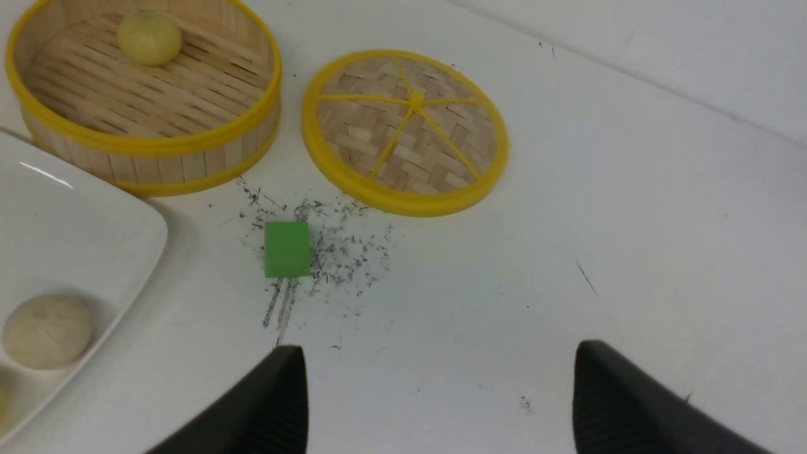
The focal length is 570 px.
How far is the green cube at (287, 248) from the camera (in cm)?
47.7
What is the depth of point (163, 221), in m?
0.453
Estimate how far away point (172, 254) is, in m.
0.468
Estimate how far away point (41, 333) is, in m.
0.371
